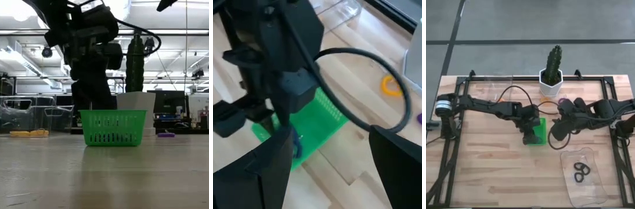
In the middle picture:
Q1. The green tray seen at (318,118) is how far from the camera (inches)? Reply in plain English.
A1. The z-distance from the camera to the green tray seen at (318,118) is 15.8 inches.

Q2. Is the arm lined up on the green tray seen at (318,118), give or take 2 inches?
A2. No.

